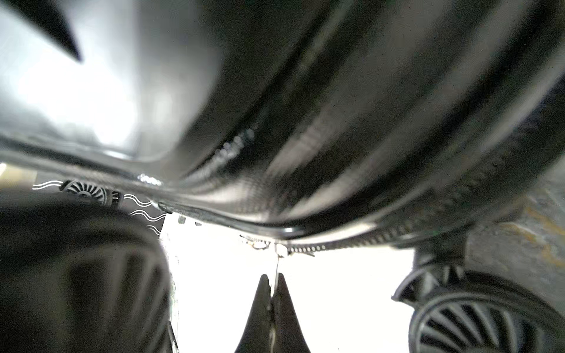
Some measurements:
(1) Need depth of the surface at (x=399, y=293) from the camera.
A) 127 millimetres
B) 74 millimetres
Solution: A) 127 millimetres
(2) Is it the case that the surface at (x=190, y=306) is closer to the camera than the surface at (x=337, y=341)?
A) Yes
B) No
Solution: B) No
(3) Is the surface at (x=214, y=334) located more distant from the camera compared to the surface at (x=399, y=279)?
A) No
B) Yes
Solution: B) Yes
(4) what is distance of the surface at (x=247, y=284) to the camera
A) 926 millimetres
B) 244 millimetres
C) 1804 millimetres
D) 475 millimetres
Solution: B) 244 millimetres
